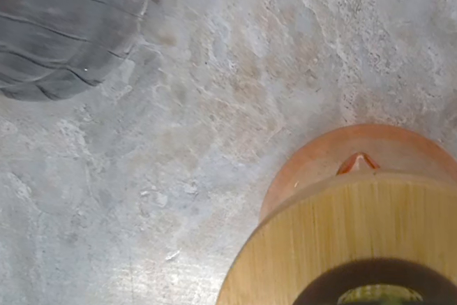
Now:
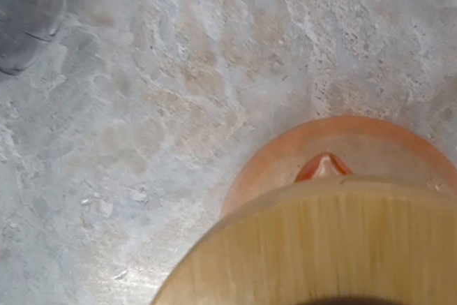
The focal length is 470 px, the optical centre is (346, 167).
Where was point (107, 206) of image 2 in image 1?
[163, 197]
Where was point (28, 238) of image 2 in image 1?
[93, 224]
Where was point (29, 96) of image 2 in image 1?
[100, 103]
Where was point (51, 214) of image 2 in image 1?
[114, 204]
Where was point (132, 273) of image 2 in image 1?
[182, 255]
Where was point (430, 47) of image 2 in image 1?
[441, 65]
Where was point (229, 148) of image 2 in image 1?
[269, 148]
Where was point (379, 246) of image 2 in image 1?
[407, 218]
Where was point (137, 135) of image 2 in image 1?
[190, 137]
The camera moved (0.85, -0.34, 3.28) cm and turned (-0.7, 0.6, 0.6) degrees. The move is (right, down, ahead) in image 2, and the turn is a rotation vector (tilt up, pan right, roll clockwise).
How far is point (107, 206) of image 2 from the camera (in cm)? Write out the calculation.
Match in image 1: (163, 197)
Lens distortion: small
Without the rotation = (163, 197) rotated by (0.7, -0.6, -0.6) degrees = (158, 193)
Shift in x = 158 − 107 = 51 px
Pixels from centre = 158 − 346 = -188 px
Depth = (focal length × move right − pixels from centre × move ahead) / shift = (470 × 0.85 − (-188) × 3.28) / 51 = (399.5 − (-616.64)) / 51 = 1016.14 / 51 = 19.9 cm
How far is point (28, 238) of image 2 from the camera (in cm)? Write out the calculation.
Match in image 1: (93, 224)
Lens distortion: small, but non-square pixels can throw off triangulation
Depth ≈ 20.8 cm
